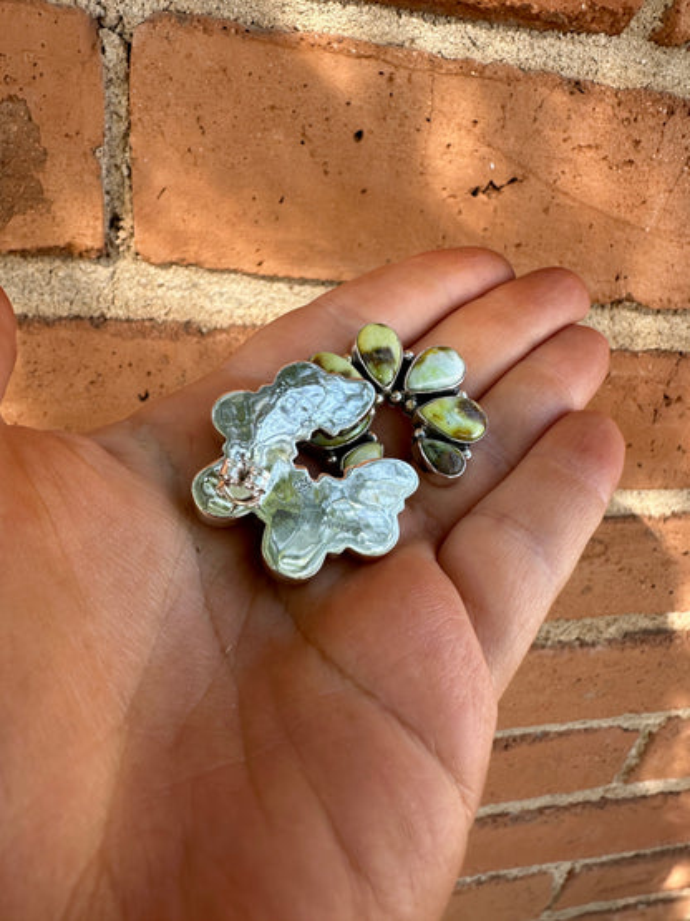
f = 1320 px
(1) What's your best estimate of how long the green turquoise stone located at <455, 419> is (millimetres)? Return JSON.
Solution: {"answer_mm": 12}
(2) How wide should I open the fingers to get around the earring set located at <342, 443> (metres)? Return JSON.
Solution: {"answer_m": 0.036}
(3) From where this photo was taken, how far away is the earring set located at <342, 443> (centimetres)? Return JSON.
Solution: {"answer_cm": 23.3}
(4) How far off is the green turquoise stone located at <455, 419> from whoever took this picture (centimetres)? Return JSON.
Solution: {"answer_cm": 22.8}
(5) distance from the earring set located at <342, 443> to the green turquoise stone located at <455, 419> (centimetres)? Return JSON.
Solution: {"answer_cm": 2.1}
